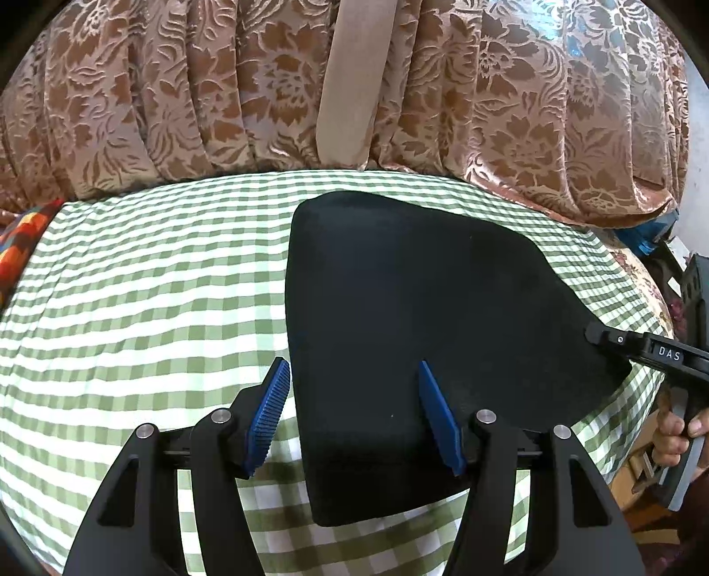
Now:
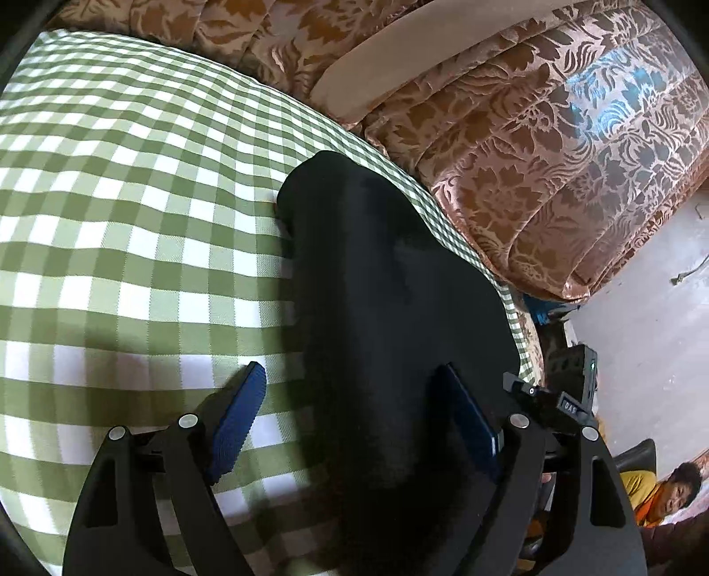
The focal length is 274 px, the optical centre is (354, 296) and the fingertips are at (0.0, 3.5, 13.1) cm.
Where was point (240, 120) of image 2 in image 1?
[266, 207]
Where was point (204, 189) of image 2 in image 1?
[246, 275]
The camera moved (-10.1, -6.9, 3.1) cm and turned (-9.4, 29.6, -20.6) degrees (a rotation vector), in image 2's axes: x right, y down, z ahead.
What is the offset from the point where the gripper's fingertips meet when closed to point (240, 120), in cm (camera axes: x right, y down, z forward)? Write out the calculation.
Same point in image 1: (266, 207)
Lens distortion: too large to triangulate
Estimated depth ≈ 19.0 cm
Right of the camera ≈ -10.2 cm
Down from the camera ≈ -15.6 cm
Offset = (right, down, depth) − fingertips = (-10.2, -15.6, 19.0) − (0.0, 3.5, 13.1) = (-10.2, -19.1, 5.9) cm
Between the fingers? no
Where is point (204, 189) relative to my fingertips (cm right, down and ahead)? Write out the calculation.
Same point in image 1: (246, 275)
Lens distortion: too large to triangulate
Estimated depth ≈ 13.6 cm
Right of the camera ≈ -9.0 cm
Down from the camera ≈ -6.4 cm
Offset = (right, down, depth) − fingertips = (-9.0, -6.4, 13.6) − (0.0, 3.5, 13.1) = (-9.0, -9.9, 0.5) cm
Between the fingers? no
